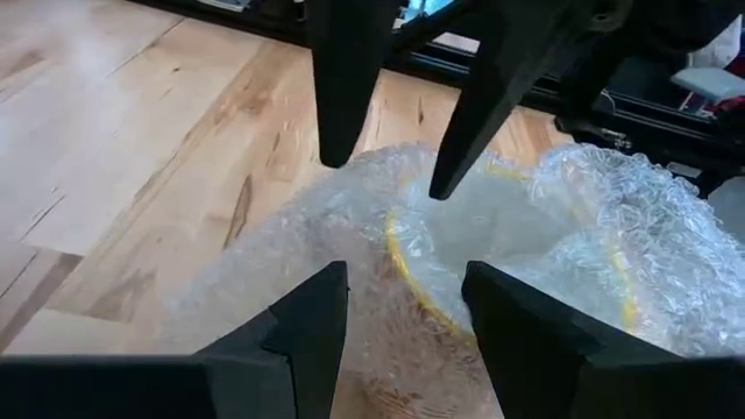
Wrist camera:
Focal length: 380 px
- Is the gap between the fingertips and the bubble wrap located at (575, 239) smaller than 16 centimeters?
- yes
